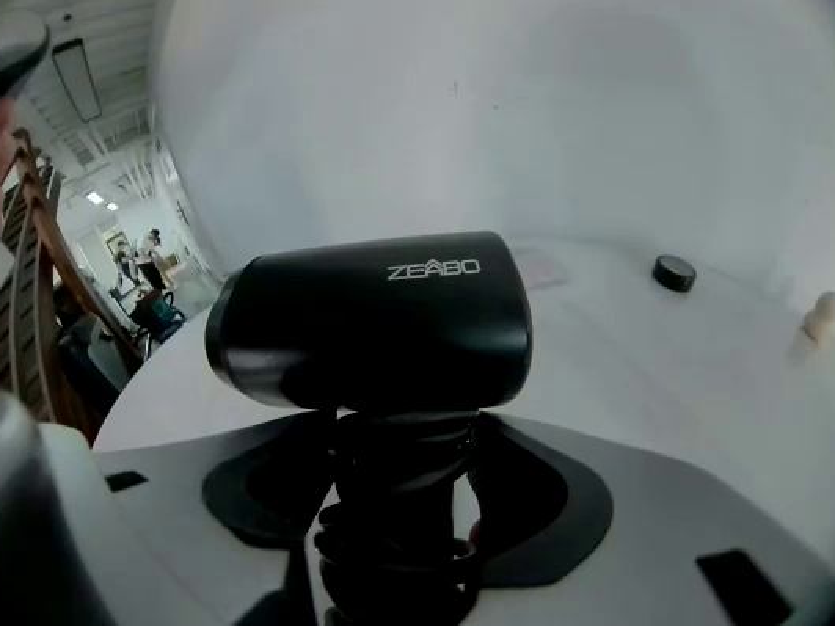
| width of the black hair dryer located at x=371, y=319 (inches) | 3 |
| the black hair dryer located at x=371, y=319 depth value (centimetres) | 8 |
